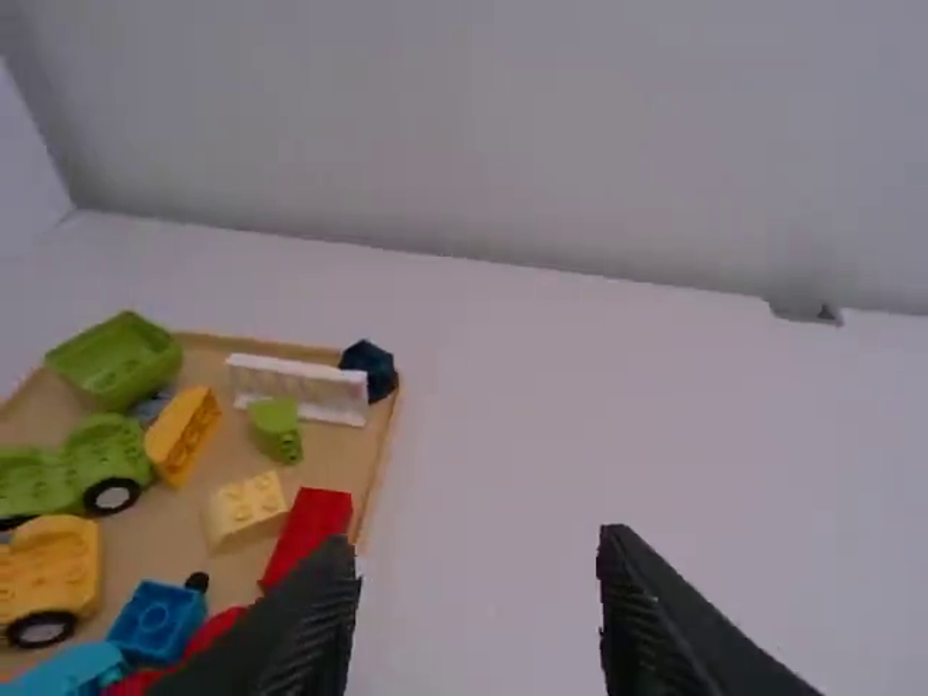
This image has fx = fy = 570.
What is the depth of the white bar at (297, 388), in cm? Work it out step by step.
Actual span ≈ 9.6 cm
Edge pixels: (231, 378), (367, 400)
Span in pixels = √((367 - 231)² + (400 - 378)²) = 138 px
Depth = focal length × actual span / span in pixels = 570 × 9.6 / 138 = 39.7 cm
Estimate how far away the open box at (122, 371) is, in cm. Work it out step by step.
Actual span ≈ 6.2 cm
Edge pixels: (94, 327), (141, 400)
Span in pixels = √((141 - 94)² + (400 - 327)²) = 87 px
Depth = focal length × actual span / span in pixels = 570 × 6.2 / 87 = 40.6 cm
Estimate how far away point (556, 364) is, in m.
0.468
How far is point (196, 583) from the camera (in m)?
0.309
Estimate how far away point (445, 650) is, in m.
0.301
